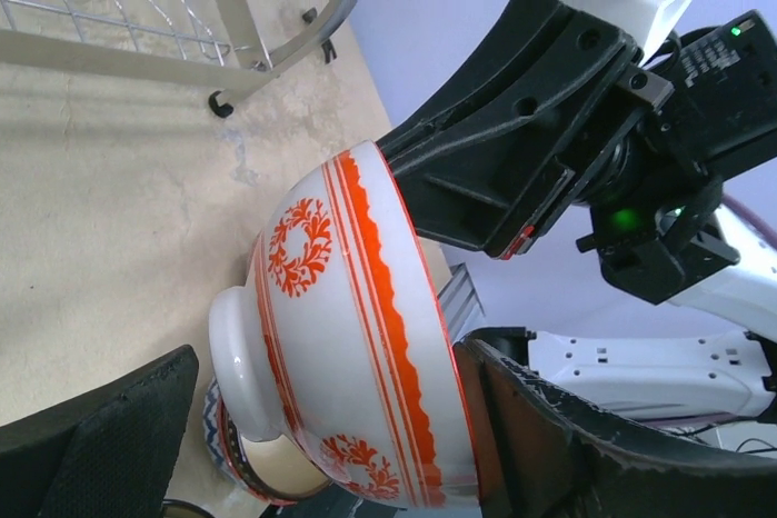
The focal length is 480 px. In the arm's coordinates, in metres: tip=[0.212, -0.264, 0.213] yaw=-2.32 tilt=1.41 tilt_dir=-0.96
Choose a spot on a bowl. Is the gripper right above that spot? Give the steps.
Bowl: pixel (335, 361)
Where the gripper would land: (45, 420)
Offset right in the picture ≈ -0.026 m, ignoring height (the point only appears right of the landing spot because of the viewpoint)
Offset up in the picture ≈ -0.013 m, ignoring height (the point only appears above the landing spot because of the viewpoint)
Picture right, in the arm's axes = (cos(yaw), sin(yaw)) = (cos(-2.32), sin(-2.32)) = (-0.681, -0.732)
Picture up, in the arm's axes = (-sin(yaw), cos(yaw)) = (0.732, -0.681)
Move = offset right × picture right + offset up × picture up = -0.026 × (-0.681, -0.732) + (-0.013) × (0.732, -0.681) = (0.008, 0.028) m
Target = tip + move = (0.212, -0.264) + (0.008, 0.028) = (0.220, -0.236) m
Length of the move = √(0.008² + 0.028²) = 0.029 m
Lined up (within 0.02 m)? 0.029 ≥ 0.02, so no
